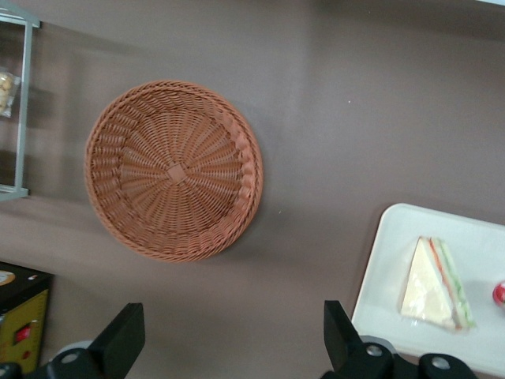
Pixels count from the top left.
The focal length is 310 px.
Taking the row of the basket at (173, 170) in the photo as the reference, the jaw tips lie below it.
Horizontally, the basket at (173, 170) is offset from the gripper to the left.
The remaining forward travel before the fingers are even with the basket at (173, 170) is 38.3 cm.
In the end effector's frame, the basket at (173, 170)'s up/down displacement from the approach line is 3.1 cm up.
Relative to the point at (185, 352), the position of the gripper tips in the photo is higher.
